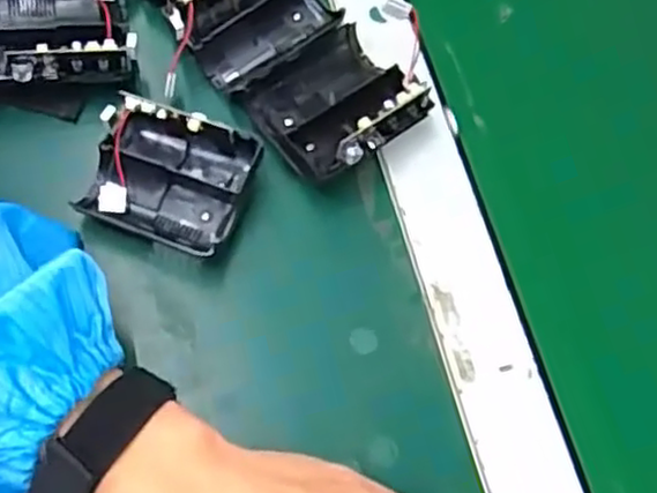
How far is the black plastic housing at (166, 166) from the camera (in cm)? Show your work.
Edge pixels: (99, 148), (247, 199)
True span ≈ 7.9 cm
Span in pixels = √((247 − 99)² + (199 − 148)²) = 157 px
Focal length ≈ 790 px
Depth = focal length × true span / span in pixels = 790 × 7.9 / 157 = 39.8 cm
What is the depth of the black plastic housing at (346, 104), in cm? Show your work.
Edge pixels: (298, 174), (427, 83)
True span ≈ 8.3 cm
Span in pixels = √((427 − 298)² + (174 − 83)²) = 158 px
Depth = focal length × true span / span in pixels = 790 × 8.3 / 158 = 41.5 cm
